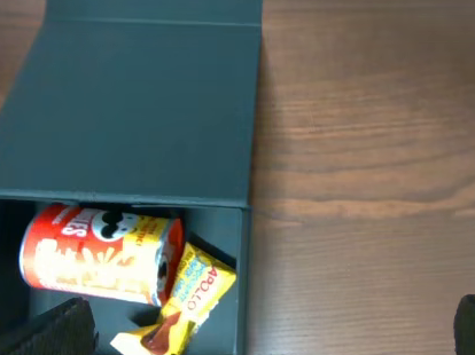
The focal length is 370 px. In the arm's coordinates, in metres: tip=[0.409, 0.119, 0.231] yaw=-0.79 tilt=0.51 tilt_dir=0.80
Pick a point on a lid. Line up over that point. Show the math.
Lid: pixel (123, 128)
Going straight down, the gripper lands at: (271, 249)
Offset right in the image ≈ -0.114 m
Offset up in the image ≈ 0.096 m
Image right, in the arm's axes = (cos(yaw), sin(yaw)) = (cos(-0.79), sin(-0.79)) = (0.704, -0.710)
Image up, in the arm's axes = (-sin(yaw), cos(yaw)) = (0.710, 0.704)
Move = offset right · image right + offset up · image up = -0.114 · (0.704, -0.710) + 0.096 · (0.710, 0.704) = (-0.012, 0.149) m
Goal = tip + move = (0.409, 0.119) + (-0.012, 0.149) = (0.397, 0.268) m
Length of the move = √((-0.012)² + 0.149²) = 0.149 m
Lined up to begin with (within 0.02 m)? 0.149 ≥ 0.02, so no
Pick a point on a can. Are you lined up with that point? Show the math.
Can: pixel (102, 253)
Going straight down, the gripper lands at: (271, 249)
Offset right in the image ≈ -0.120 m
Offset up in the image ≈ 0.002 m
Image right, in the arm's axes = (cos(yaw), sin(yaw)) = (cos(-0.79), sin(-0.79)) = (0.704, -0.710)
Image up, in the arm's axes = (-sin(yaw), cos(yaw)) = (0.710, 0.704)
Move = offset right · image right + offset up · image up = -0.120 · (0.704, -0.710) + 0.002 · (0.710, 0.704) = (-0.083, 0.087) m
Goal = tip + move = (0.409, 0.119) + (-0.083, 0.087) = (0.326, 0.206) m
Length of the move = √((-0.083)² + 0.087²) = 0.120 m
Lined up (within 0.02 m)? 0.120 ≥ 0.02, so no
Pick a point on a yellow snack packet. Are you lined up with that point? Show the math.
Yellow snack packet: pixel (153, 345)
Going straight down, the gripper lands at: (271, 249)
Offset right in the image ≈ -0.095 m
Offset up in the image ≈ -0.076 m
Image right, in the arm's axes = (cos(yaw), sin(yaw)) = (cos(-0.79), sin(-0.79)) = (0.704, -0.710)
Image up, in the arm's axes = (-sin(yaw), cos(yaw)) = (0.710, 0.704)
Move = offset right · image right + offset up · image up = -0.095 · (0.704, -0.710) + (-0.076) · (0.710, 0.704) = (-0.121, 0.014) m
Goal = tip + move = (0.409, 0.119) + (-0.121, 0.014) = (0.288, 0.133) m
Length of the move = √((-0.121)² + 0.014²) = 0.122 m
Lined up (within 0.02 m)? 0.122 ≥ 0.02, so no
